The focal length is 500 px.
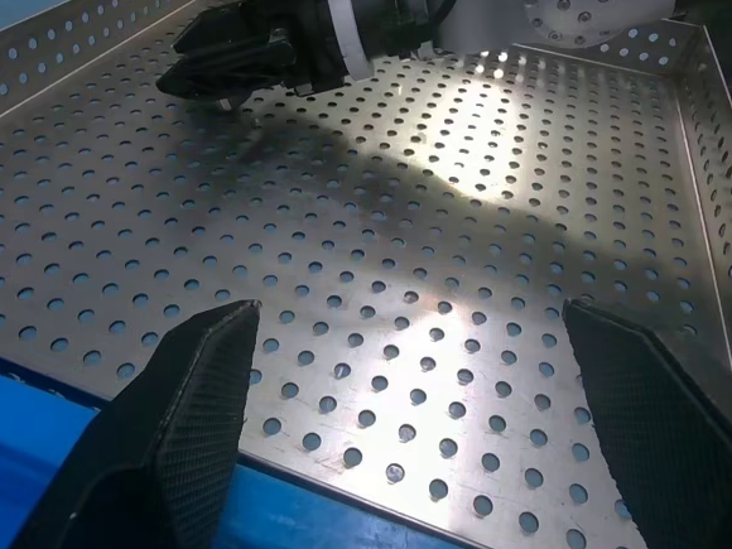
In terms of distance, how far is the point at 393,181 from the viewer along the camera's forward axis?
274 millimetres

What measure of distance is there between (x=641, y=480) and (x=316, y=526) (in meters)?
0.061

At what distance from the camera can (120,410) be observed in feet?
0.216

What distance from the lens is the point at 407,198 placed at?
0.859 ft

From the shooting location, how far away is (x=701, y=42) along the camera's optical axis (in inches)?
14.35

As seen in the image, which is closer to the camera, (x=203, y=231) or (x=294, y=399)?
(x=294, y=399)

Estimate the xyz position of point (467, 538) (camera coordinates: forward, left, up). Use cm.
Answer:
(15.3, -3.2, -8.2)

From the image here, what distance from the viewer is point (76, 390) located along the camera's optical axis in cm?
17.8

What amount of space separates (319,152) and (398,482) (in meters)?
0.188

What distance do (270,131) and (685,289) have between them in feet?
0.775

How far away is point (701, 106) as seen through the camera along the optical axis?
32.6cm

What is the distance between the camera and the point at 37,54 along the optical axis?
0.293 meters

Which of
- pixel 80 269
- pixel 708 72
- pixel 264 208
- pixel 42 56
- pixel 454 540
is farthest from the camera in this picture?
pixel 708 72

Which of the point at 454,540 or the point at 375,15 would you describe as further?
the point at 375,15

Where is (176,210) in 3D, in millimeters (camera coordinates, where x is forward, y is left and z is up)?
(244, 94, 32)

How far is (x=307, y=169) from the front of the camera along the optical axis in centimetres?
27.2

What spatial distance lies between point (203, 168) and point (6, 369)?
0.439ft

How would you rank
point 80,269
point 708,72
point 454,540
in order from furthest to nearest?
point 708,72, point 80,269, point 454,540

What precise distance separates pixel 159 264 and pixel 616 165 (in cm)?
26.7

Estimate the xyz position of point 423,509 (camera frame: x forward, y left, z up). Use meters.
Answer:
(0.159, -0.019, -0.076)

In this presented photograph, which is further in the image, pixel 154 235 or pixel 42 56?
pixel 42 56

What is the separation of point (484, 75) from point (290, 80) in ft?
0.537

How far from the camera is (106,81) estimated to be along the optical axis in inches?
12.50
